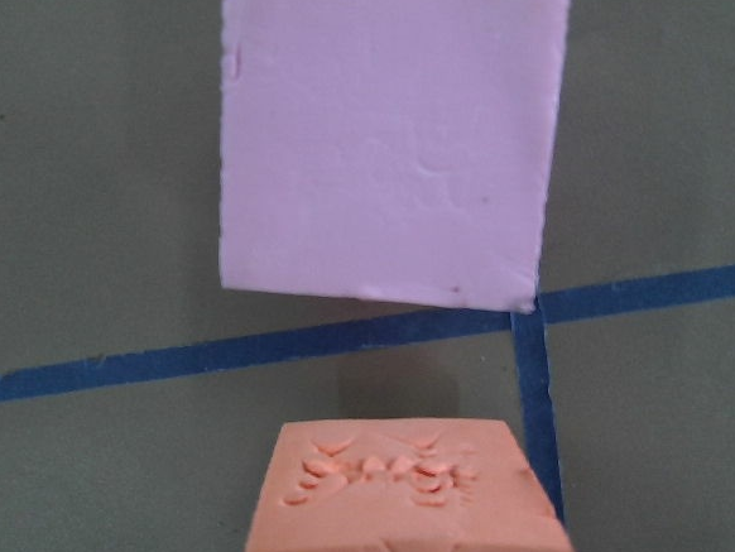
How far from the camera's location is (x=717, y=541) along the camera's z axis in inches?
7.25

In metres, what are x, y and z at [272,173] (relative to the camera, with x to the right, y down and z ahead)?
(-0.018, -0.020, 0.113)

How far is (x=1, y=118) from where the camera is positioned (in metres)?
0.17

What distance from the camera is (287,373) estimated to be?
0.18 m

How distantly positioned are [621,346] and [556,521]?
0.285 ft

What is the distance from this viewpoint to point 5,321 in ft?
0.59

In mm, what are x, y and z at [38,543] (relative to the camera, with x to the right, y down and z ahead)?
(-110, 90, 193)

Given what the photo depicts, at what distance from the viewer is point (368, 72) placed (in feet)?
0.36

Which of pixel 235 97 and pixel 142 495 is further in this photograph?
pixel 142 495

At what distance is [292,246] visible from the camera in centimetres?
11.5

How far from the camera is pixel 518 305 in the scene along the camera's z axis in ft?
0.38

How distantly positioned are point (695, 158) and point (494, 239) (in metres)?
0.09

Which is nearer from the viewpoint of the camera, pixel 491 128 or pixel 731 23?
pixel 491 128

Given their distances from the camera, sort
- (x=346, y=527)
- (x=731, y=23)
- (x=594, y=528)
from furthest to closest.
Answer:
(x=594, y=528) → (x=731, y=23) → (x=346, y=527)

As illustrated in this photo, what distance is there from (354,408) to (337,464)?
58 millimetres

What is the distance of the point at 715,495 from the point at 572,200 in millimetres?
104

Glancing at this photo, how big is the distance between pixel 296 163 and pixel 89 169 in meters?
0.09

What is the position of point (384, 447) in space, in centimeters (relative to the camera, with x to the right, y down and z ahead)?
(0.4, 3.8, 12.8)

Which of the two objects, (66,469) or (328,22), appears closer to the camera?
(328,22)

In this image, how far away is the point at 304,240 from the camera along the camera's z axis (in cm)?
11.4

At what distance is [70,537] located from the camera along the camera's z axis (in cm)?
19.2

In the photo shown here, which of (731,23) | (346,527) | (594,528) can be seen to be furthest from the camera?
(594,528)

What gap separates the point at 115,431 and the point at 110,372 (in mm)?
20
